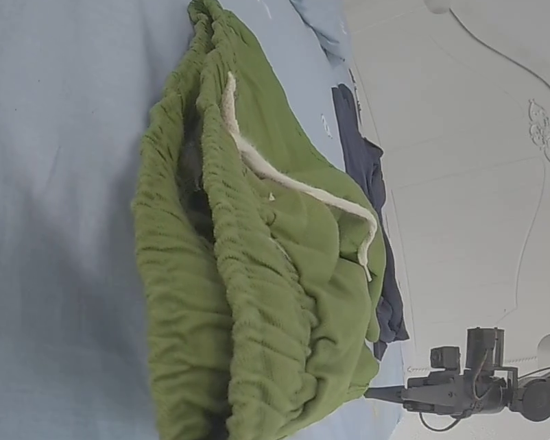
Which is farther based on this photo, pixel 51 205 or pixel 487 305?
pixel 487 305

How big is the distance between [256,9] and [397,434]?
2.892 ft

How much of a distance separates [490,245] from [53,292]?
110.0cm

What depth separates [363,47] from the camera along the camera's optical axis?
1.35 m

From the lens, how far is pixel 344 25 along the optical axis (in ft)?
3.26

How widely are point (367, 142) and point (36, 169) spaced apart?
0.90 m

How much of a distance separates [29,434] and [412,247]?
1.10 m

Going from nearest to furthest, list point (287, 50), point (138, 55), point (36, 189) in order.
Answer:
point (36, 189) → point (138, 55) → point (287, 50)

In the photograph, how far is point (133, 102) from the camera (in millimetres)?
172

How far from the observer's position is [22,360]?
8.5 centimetres

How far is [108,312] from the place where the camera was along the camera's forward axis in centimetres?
12.3

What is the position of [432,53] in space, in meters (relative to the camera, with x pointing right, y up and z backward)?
(0.560, 0.582, -1.210)

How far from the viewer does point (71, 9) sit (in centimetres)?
14.5

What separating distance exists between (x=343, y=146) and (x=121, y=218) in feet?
2.11

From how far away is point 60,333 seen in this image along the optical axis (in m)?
0.10

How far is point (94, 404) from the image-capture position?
103 mm

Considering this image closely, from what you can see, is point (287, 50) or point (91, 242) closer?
point (91, 242)

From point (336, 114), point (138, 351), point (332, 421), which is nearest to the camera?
point (138, 351)

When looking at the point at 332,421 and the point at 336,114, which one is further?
the point at 336,114

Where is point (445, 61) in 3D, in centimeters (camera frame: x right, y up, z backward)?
(59.1, 54.2, -118.1)

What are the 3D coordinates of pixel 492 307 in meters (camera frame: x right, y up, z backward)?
(0.601, -0.210, -0.916)

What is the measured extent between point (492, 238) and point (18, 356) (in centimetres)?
112.3

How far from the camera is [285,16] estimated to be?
2.065ft
